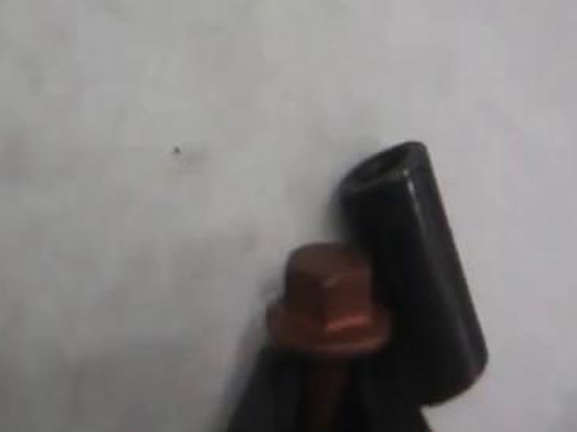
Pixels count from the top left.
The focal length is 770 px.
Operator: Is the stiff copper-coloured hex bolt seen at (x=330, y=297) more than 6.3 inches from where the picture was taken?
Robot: nope
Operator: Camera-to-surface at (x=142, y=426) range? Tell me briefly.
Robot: Close to 5.0 inches.
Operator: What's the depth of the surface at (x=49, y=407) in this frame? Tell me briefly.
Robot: Looks like 4.8 inches.
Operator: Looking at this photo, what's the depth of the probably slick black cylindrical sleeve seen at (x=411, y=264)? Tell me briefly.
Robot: That's 4.8 inches.
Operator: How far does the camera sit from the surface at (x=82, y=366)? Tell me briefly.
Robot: It's 4.9 inches away.
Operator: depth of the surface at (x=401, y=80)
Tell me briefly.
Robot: Close to 5.3 inches.
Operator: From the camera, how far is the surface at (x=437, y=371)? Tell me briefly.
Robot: Maybe 5.0 inches.
